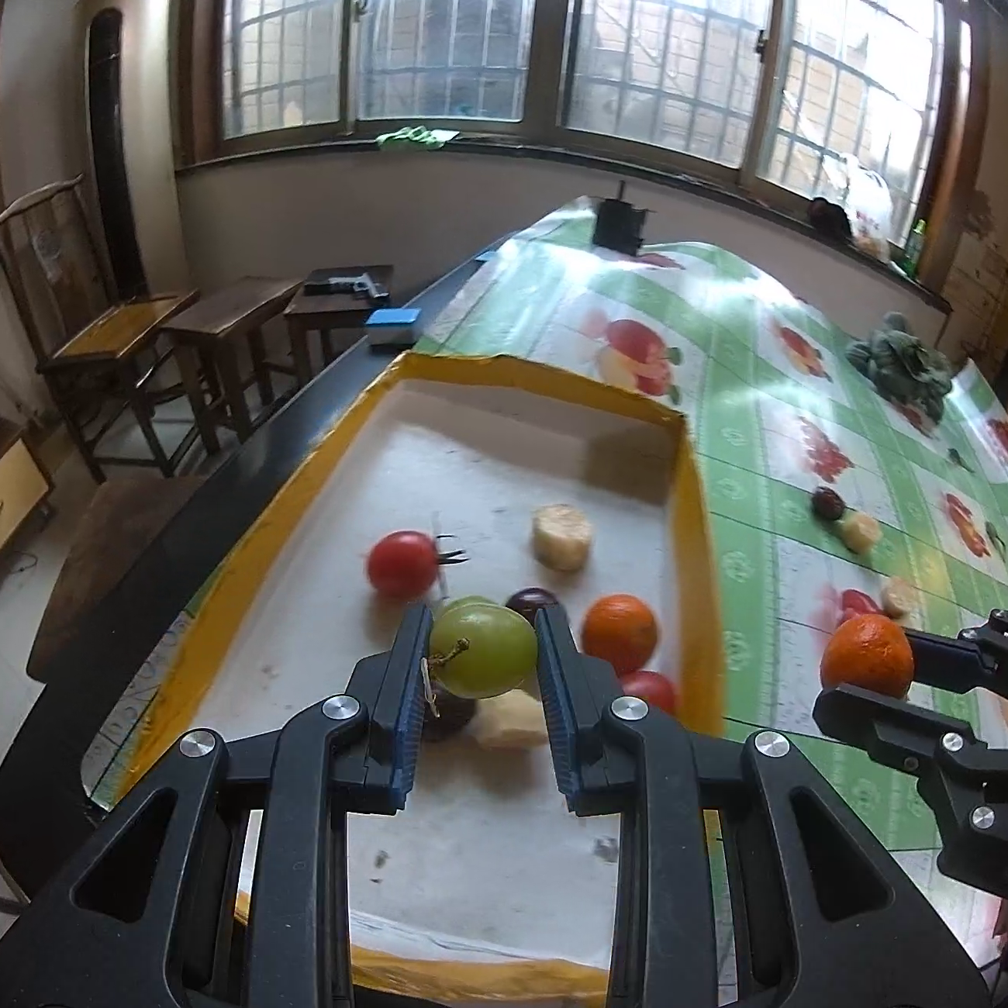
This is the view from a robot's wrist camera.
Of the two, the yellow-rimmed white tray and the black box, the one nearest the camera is the yellow-rimmed white tray.
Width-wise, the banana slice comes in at 1.2 inches.
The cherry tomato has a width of 1.4 inches.
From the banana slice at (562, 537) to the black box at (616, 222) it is 16.3 inches.
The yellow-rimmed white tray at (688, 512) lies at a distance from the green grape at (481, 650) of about 6.5 inches.
